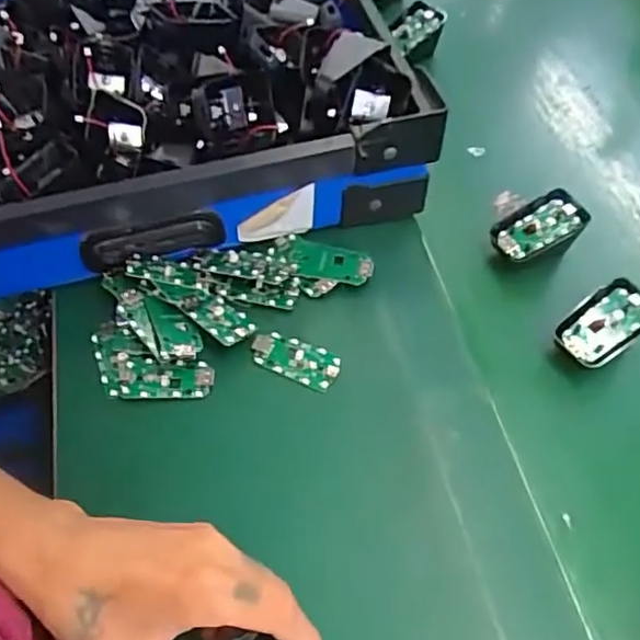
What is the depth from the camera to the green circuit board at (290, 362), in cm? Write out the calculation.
Edge pixels: (252, 341), (337, 378)
Actual size across the line of sight ≈ 6.6 cm
Apparent size = √((337 − 252)² + (378 − 341)²) = 93 px
Focal length ≈ 620 px
Depth = focal length × actual size ÷ apparent size = 620 × 6.6 ÷ 93 = 44.0 cm
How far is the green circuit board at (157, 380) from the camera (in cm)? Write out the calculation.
Edge pixels: (101, 377), (214, 377)
Actual size across the line of sight ≈ 7.9 cm
Apparent size = 214 − 101 = 113 px
Depth = focal length × actual size ÷ apparent size = 620 × 7.9 ÷ 113 = 43.3 cm
